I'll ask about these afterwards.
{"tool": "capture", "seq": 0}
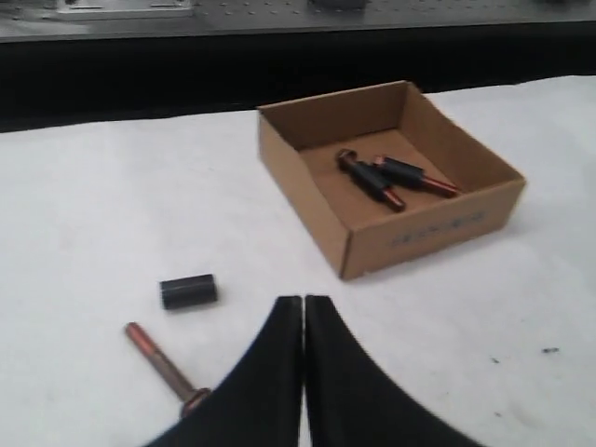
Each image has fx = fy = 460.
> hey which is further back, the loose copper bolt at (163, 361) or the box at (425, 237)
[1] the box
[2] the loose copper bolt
1
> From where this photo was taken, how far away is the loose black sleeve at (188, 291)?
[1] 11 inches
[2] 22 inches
1
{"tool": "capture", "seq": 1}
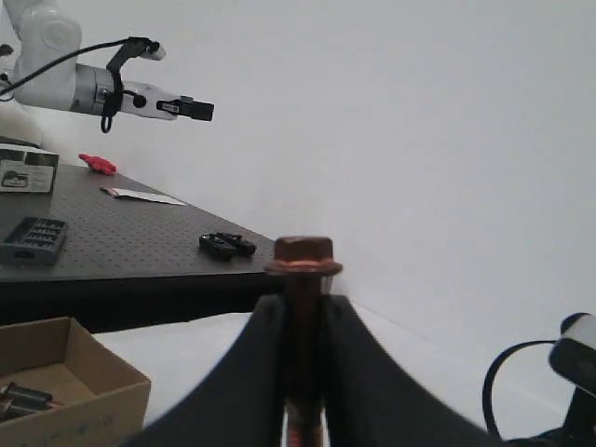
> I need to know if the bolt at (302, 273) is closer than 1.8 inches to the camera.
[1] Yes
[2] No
2
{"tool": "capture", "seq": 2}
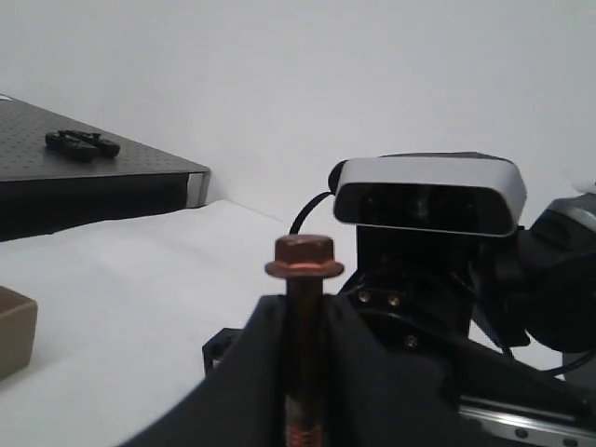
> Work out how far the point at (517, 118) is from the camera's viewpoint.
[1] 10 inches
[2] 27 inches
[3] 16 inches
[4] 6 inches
2
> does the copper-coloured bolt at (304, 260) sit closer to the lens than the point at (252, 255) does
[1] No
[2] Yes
2
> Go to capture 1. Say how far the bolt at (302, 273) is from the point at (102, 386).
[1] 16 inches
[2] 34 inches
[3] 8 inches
1
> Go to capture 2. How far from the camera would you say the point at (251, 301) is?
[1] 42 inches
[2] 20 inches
2
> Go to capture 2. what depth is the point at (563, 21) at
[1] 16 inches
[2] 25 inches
2
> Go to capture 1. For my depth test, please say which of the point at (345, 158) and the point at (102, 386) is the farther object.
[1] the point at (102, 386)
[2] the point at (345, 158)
2
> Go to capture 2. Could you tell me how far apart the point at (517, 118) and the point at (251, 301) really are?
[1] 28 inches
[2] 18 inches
2
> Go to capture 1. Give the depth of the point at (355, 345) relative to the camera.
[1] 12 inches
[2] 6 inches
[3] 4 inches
3
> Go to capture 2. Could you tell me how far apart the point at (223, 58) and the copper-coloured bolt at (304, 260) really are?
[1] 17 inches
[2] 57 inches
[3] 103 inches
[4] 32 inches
4
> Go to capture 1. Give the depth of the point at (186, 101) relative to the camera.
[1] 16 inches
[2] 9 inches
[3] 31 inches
3
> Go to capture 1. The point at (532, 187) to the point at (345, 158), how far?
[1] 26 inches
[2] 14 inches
2
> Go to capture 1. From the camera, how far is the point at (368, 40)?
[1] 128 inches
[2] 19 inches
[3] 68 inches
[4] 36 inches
4
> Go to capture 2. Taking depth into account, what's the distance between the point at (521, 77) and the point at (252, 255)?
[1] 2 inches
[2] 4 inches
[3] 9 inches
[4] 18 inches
4
